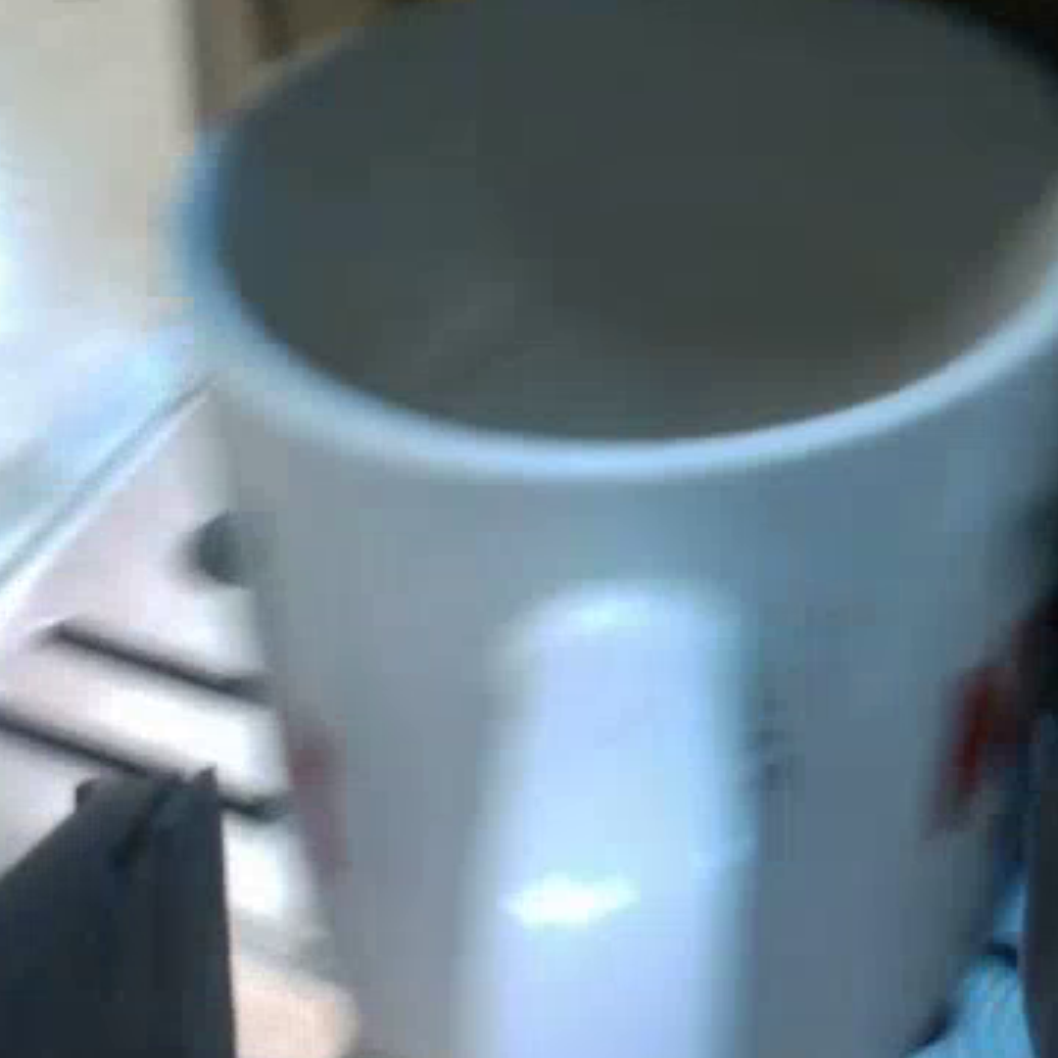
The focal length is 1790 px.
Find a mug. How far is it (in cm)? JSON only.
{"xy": [656, 233], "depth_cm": 19.2}
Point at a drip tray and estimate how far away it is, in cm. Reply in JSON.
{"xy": [13, 674], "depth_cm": 24.4}
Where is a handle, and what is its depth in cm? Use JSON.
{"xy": [601, 850], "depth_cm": 11.8}
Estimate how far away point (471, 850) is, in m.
0.16
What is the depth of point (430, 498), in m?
0.13
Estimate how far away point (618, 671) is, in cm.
12.9
